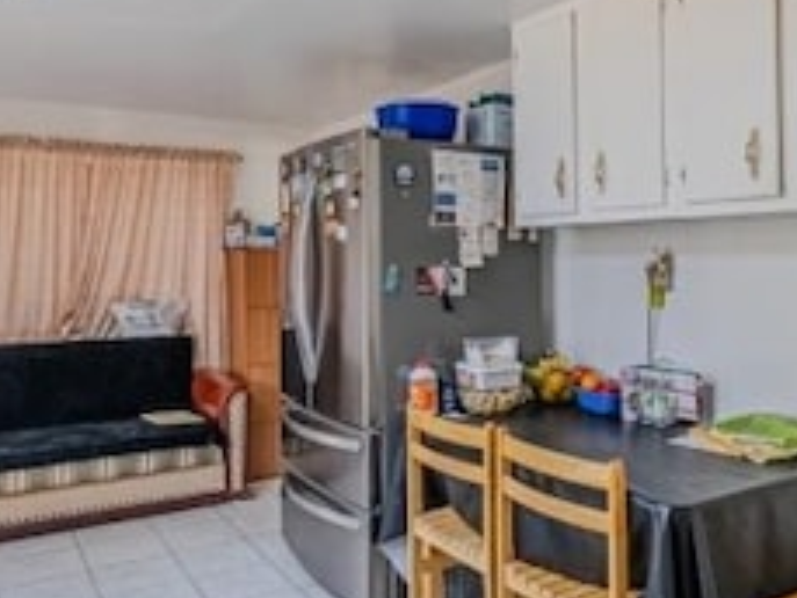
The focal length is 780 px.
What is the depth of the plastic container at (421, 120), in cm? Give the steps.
Edges: (373, 114), (459, 124)
True size ≈ 35.1 cm
Apparent size = sqrt((459 - 373)^2 + (124 - 114)^2) = 87 px
Distance = focal length * true size / apparent size = 780 * 35.1 / 87 = 314.7 cm
